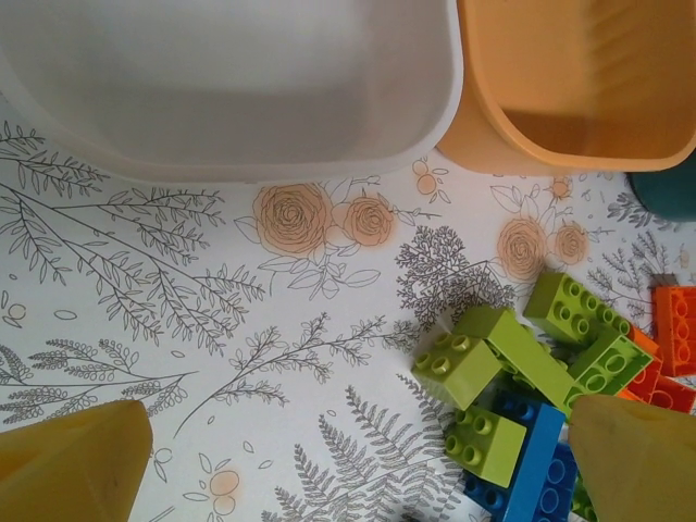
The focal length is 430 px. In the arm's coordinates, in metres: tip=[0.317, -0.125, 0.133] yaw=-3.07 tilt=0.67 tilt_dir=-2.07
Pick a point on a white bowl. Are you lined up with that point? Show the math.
White bowl: pixel (158, 89)
Going straight down, the gripper lands at: (261, 357)
Offset right in the image ≈ -0.048 m
Offset up in the image ≈ 0.122 m
Image right, in the arm's axes = (cos(yaw), sin(yaw)) = (cos(-3.07), sin(-3.07)) = (-0.997, -0.072)
Image up, in the arm's axes = (-sin(yaw), cos(yaw)) = (0.072, -0.997)
Move = offset right × image right + offset up × image up = -0.048 × (-0.997, -0.072) + 0.122 × (0.072, -0.997) = (0.057, -0.118) m
New position = tip + move = (0.317, -0.125) + (0.057, -0.118) = (0.374, -0.243) m
Distance to move = √(0.057² + (-0.118)²) = 0.131 m
Lined up (within 0.02 m)? 0.131 ≥ 0.02, so no
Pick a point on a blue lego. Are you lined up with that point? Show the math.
Blue lego: pixel (511, 505)
Going straight down, the gripper lands at: (261, 357)
Offset right in the image ≈ 0.121 m
Offset up in the image ≈ -0.078 m
Image right, in the arm's axes = (cos(yaw), sin(yaw)) = (cos(-3.07), sin(-3.07)) = (-0.997, -0.072)
Image up, in the arm's axes = (-sin(yaw), cos(yaw)) = (0.072, -0.997)
Move = offset right × image right + offset up × image up = 0.121 × (-0.997, -0.072) + (-0.078) × (0.072, -0.997) = (-0.126, 0.069) m
New position = tip + move = (0.317, -0.125) + (-0.126, 0.069) = (0.191, -0.056) m
Distance to move = √((-0.126)² + 0.069²) = 0.144 m
Lined up (within 0.02 m)? 0.144 ≥ 0.02, so no
